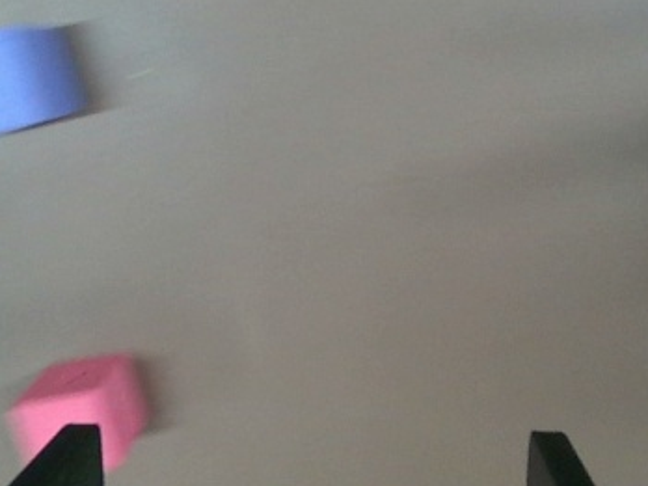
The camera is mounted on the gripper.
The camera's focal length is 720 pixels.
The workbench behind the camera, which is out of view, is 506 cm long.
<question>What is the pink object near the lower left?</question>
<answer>A cube-shaped block</answer>
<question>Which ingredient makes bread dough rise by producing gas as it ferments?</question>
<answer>Yeast</answer>
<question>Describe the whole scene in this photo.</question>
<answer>A mostly empty, plain grey-brown surface is seen up close, slightly blurred. A pink block sits at the lower left and a blue block is partly cut off at the upper left. Two dark gripper tips poke in along the bottom edge.</answer>
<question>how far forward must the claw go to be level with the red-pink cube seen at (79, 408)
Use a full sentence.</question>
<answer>In the gripper's forward direction, the gap from the tips to the red-pink cube seen at (79, 408) measures 30.9 centimeters.</answer>
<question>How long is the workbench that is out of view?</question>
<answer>506 cm</answer>
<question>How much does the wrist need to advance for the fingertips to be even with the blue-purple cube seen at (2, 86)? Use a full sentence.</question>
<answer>For the fingertips to be even with the blue-purple cube seen at (2, 86), the arm must advance 27.6 centimeters.</answer>
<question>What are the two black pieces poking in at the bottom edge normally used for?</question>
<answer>They are used for grasping and holding objects.</answer>
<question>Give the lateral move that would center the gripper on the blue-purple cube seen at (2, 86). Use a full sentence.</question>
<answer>The arm's lateral step to align the jaws with the blue-purple cube seen at (2, 86) is 20.5 centimeters left.</answer>
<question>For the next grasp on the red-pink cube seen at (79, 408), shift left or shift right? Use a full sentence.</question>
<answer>With respect to the fingers, the red-pink cube seen at (79, 408) is located on the left.</answer>
